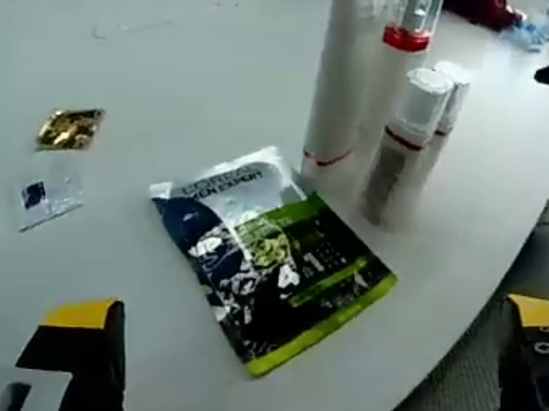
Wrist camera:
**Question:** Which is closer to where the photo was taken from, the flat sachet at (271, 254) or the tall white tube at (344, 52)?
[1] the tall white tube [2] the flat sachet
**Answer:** [1] the tall white tube

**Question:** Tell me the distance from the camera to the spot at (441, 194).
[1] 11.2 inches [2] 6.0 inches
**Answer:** [1] 11.2 inches

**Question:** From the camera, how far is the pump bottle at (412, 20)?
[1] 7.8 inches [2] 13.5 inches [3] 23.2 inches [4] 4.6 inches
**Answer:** [1] 7.8 inches

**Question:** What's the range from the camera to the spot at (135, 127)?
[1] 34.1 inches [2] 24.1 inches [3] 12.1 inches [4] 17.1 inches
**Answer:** [3] 12.1 inches

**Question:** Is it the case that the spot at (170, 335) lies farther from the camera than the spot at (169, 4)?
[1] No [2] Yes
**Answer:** [1] No

